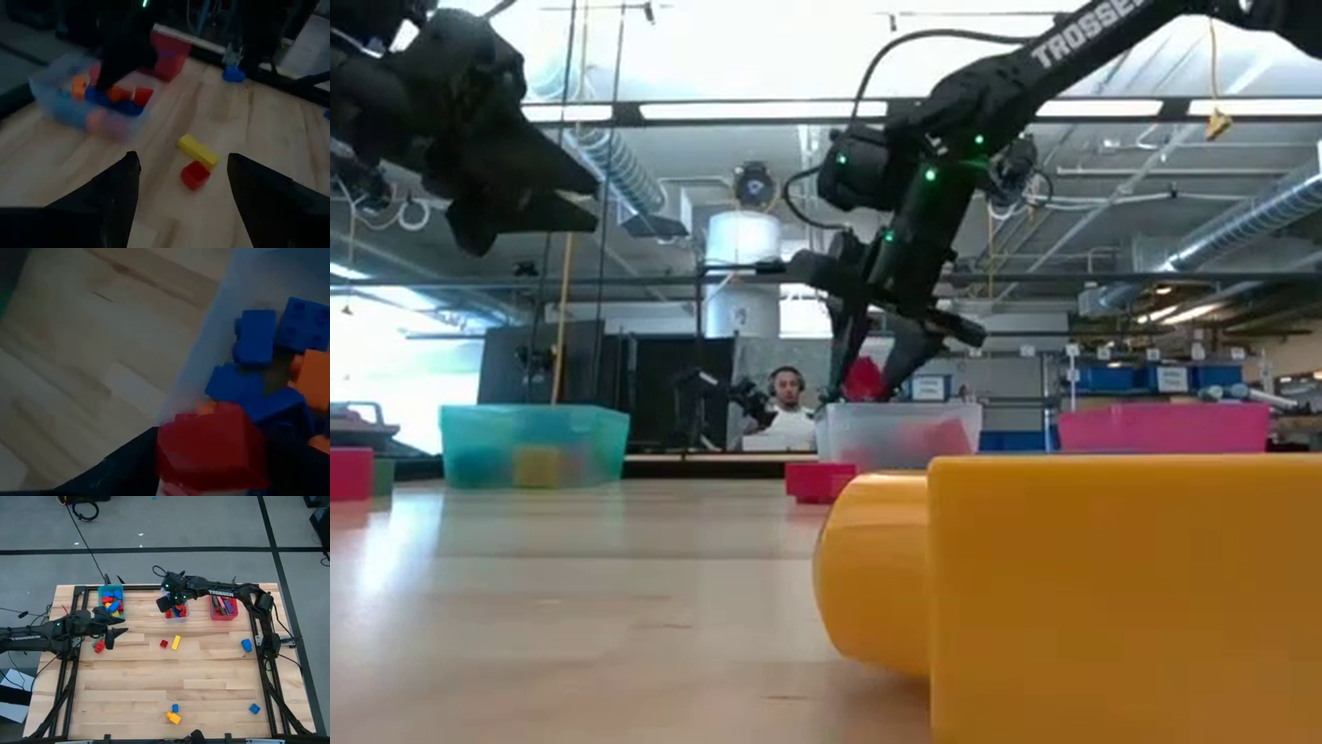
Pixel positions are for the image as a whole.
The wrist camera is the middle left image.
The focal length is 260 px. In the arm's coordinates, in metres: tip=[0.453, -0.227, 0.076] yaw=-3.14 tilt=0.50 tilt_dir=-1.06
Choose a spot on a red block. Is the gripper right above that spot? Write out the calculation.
Red block: pixel (211, 446)
Going straight down, the gripper lands at: (216, 437)
Gap right in the picture ≈ 0.002 m
Gap up in the picture ≈ -0.001 m
Picture right, in the arm's axes = (cos(yaw), sin(yaw)) = (cos(-3.14), sin(-3.14)) = (-1.000, -0.002)
Picture up, in the arm's axes = (-sin(yaw), cos(yaw)) = (0.002, -1.000)
Move = gap right × picture right + gap up × picture up = 0.002 × (-1.000, -0.002) + (-0.001) × (0.002, -1.000) = (-0.002, 0.001) m
Goal = tip + move = (0.453, -0.227) + (-0.002, 0.001) = (0.451, -0.226) m
Distance to move = √((-0.002)² + 0.001²) = 0.002 m
Lined up (within 0.02 m)? 0.002 < 0.02, so yes
